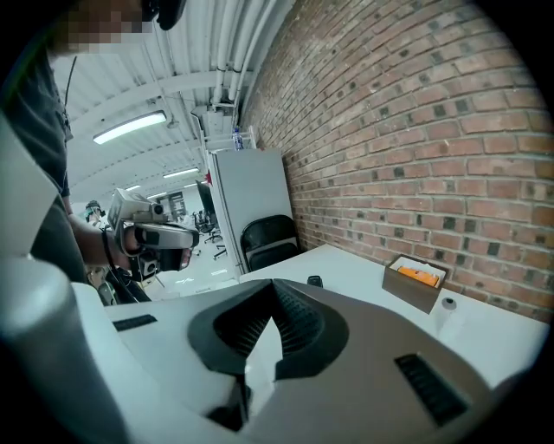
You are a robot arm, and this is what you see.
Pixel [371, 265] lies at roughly 51.6 cm from the camera.
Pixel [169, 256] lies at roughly 18.9 cm from the camera.
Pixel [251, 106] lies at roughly 146.7 cm from the camera.
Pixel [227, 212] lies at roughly 89.0 cm from the camera.
